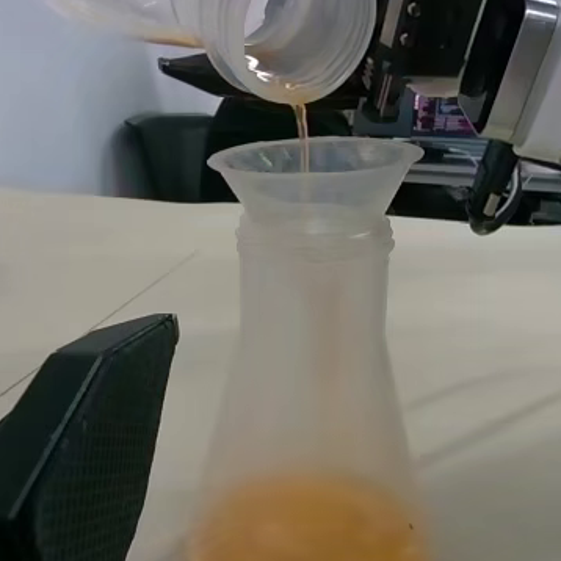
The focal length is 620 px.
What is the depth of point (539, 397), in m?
0.34
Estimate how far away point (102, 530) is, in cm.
7.0
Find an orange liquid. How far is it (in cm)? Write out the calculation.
Position in the image: (301, 557)
Edge pixels: (190, 558), (423, 558)
Apparent size = 423 - 190 = 233 px
True size ≈ 8.3 cm
Distance = focal length * true size / apparent size = 620 * 8.3 / 233 = 22.1 cm
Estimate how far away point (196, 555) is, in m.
0.22
